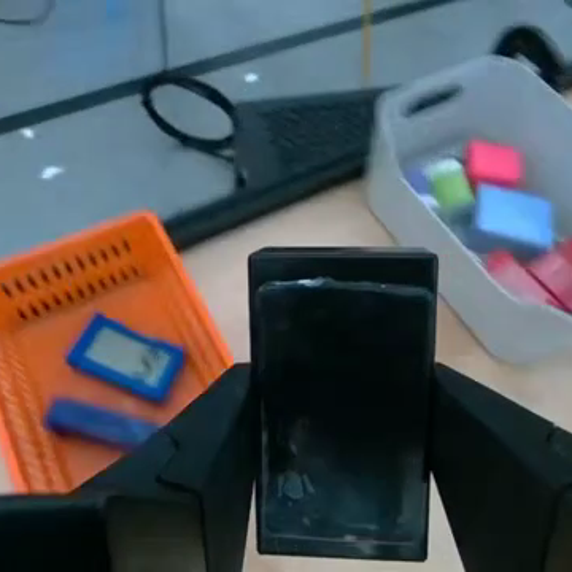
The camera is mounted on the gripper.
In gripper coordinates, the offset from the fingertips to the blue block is 4.4 inches left, 4.0 inches down and 5.4 inches forward.
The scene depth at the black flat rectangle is 3.7 inches.
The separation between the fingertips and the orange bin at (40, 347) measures 10.3 inches.
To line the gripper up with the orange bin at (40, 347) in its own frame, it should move 6.4 inches left and 3.3 inches down.
